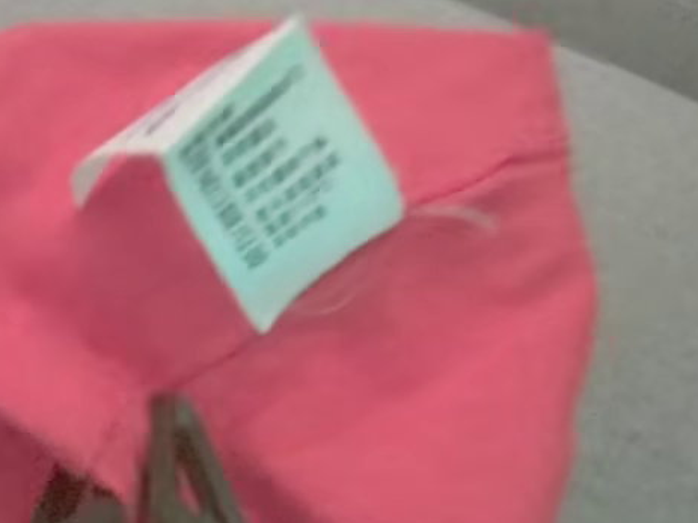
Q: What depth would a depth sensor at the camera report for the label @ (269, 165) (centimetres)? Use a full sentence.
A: From the viewpoint of this photo, the label @ (269, 165) is 9.5 centimeters away.
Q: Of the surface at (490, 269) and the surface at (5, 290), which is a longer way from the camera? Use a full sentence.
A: In this photo, of the surface at (490, 269) and the surface at (5, 290), the more distant one is the surface at (490, 269).
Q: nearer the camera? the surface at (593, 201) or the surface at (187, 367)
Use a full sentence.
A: Depth-wise, of the surface at (593, 201) and the surface at (187, 367), the nearer is the surface at (187, 367).
